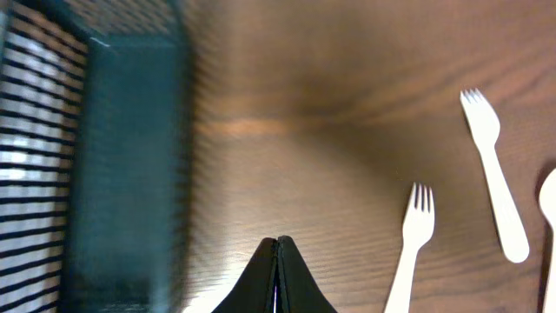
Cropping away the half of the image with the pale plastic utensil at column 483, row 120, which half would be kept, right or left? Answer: left
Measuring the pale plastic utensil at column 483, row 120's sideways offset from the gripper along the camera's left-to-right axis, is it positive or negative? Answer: positive
